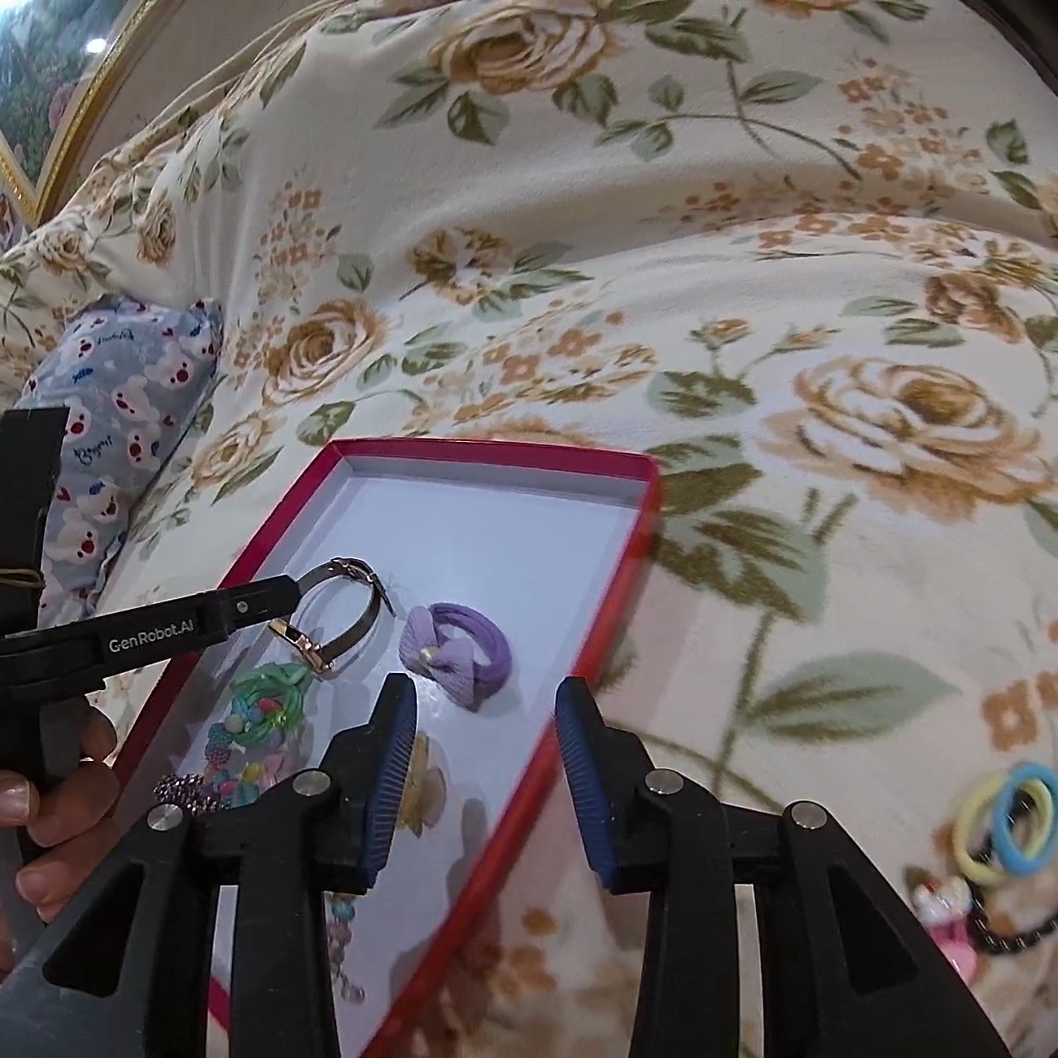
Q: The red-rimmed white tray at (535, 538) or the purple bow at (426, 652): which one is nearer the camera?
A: the purple bow
